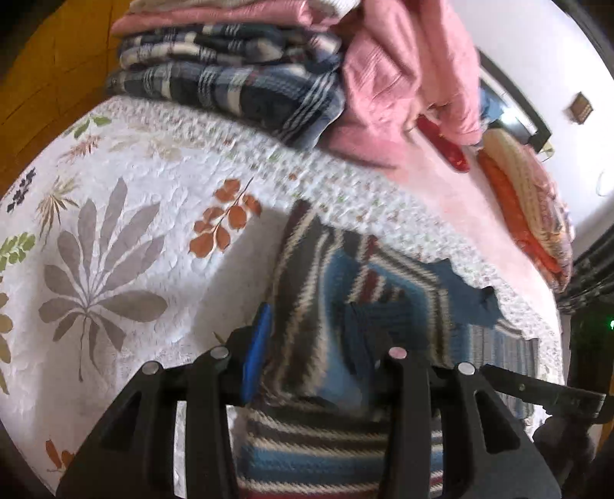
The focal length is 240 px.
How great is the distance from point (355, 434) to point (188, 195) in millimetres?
282

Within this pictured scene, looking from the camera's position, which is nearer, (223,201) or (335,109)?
(223,201)

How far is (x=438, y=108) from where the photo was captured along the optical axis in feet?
1.510

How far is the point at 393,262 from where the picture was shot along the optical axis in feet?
0.864

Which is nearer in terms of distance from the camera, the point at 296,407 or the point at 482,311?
the point at 296,407

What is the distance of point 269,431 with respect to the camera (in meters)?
0.137

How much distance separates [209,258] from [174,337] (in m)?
0.077

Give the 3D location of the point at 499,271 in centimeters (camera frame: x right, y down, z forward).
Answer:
(45.1, 4.7, 41.5)

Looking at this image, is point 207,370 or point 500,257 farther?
point 500,257

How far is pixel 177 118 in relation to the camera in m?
0.270

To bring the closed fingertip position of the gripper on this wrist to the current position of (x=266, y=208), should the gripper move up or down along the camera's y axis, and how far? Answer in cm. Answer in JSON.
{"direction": "up", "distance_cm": 8.1}

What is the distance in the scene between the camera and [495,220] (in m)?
0.561

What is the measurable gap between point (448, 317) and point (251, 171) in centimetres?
29.9

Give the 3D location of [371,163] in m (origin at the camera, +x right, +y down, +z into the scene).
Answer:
(0.111, -0.153, 0.378)

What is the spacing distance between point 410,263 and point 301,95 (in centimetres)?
25.8

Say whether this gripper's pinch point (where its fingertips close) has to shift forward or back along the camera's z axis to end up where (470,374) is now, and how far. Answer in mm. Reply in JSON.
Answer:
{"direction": "back", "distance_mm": 70}

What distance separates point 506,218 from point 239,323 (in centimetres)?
88.3

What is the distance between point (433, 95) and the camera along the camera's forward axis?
0.407m

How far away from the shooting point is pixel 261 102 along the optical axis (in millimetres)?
264

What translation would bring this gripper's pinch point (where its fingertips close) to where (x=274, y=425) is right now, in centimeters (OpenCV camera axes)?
(-2.5, 9.7, 1.0)

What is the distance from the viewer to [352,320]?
0.366 ft

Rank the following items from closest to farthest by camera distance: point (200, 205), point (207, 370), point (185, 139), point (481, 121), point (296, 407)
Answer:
point (207, 370) < point (296, 407) < point (200, 205) < point (185, 139) < point (481, 121)

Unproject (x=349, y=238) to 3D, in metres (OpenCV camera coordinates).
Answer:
(0.045, -0.014, 0.254)

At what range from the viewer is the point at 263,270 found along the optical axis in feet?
0.702

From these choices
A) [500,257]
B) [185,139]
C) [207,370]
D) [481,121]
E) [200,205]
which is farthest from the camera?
[481,121]

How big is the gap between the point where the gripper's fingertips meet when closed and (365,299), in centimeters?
10.8

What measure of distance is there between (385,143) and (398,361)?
0.338 meters
